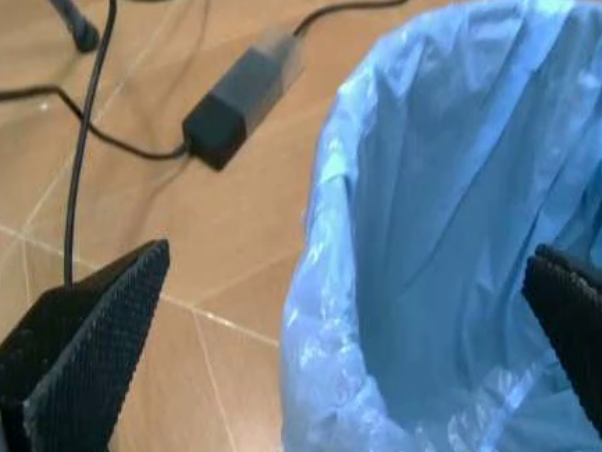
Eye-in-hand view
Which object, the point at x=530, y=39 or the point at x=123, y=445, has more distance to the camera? The point at x=123, y=445
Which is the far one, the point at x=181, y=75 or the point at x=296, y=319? The point at x=181, y=75
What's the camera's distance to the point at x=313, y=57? Approximately 60.0 cm
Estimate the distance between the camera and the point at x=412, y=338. Approximately 33.6 cm
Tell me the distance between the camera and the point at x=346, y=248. Approximately 15.9 cm
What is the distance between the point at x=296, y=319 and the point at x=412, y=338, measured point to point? Approximately 21.2 cm
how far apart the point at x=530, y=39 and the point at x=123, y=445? Approximately 36.3 cm
